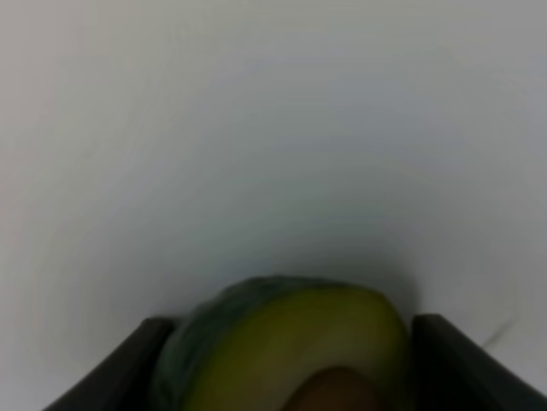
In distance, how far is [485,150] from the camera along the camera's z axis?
0.394 ft

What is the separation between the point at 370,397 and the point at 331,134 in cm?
5.5

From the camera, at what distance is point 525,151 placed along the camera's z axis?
12.1 centimetres

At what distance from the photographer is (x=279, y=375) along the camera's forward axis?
83mm

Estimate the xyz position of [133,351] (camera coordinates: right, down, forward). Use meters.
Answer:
(-0.028, 0.028, 0.102)

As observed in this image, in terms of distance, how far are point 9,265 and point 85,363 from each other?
0.093 feet

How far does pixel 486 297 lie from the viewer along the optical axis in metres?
0.131

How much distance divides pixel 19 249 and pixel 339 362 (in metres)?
0.073

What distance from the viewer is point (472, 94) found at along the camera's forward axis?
0.116 metres

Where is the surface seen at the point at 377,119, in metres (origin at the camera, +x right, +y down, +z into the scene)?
(0.022, -0.020, 0.115)

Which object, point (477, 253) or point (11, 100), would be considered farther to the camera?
point (477, 253)

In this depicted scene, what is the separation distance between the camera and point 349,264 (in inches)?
4.89

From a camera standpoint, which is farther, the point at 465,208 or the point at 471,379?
the point at 465,208

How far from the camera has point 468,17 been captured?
0.111m

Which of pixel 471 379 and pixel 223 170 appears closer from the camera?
pixel 471 379

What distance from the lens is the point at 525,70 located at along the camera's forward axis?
4.57 inches

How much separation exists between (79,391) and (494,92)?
4.08 inches
